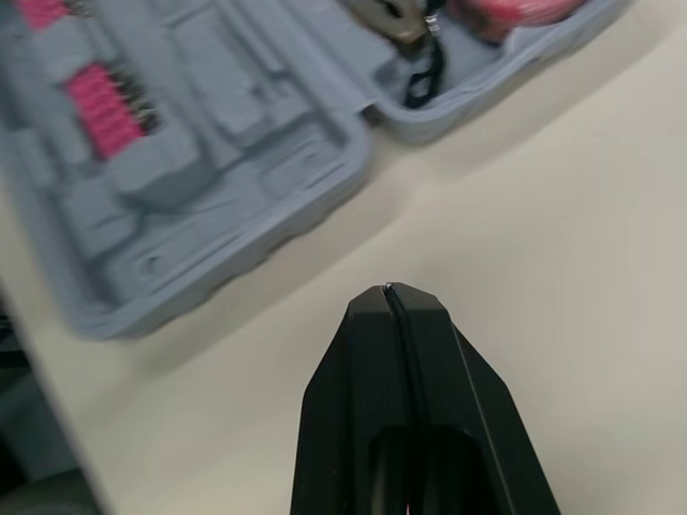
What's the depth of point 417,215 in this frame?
15.0 centimetres.
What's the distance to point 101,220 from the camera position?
15.7 centimetres.
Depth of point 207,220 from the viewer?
15.4 centimetres.
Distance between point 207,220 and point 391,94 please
8.2 centimetres.
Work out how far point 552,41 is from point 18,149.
20.8 centimetres.
